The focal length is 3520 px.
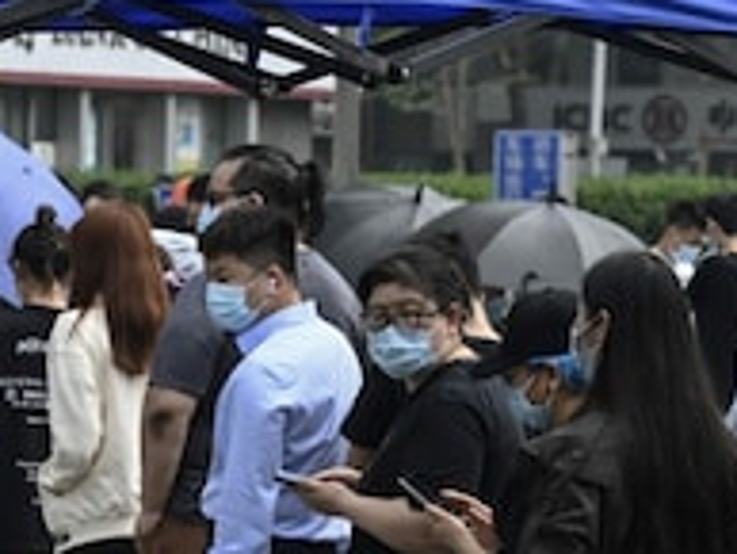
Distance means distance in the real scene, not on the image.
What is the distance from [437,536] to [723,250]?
23.3 ft

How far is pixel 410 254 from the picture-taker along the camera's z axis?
330 inches

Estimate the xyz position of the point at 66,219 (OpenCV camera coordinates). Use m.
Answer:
(-1.34, -0.26, 15.59)

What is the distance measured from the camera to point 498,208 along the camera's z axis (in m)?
21.5

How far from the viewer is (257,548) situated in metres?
8.95

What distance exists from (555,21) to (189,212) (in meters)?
12.5

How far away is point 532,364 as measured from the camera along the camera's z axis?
26.5 ft

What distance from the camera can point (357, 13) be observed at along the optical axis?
297 inches

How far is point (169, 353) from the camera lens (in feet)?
32.7

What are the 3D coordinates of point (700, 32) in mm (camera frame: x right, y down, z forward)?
(641, -472, 6902)

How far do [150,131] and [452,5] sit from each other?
5882cm

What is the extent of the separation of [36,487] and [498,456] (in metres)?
3.00

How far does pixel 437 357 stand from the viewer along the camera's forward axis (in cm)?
814

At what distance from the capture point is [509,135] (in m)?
34.9

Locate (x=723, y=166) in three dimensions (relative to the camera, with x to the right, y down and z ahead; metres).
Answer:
(7.99, -2.49, 80.41)

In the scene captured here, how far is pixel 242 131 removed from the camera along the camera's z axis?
6817 cm
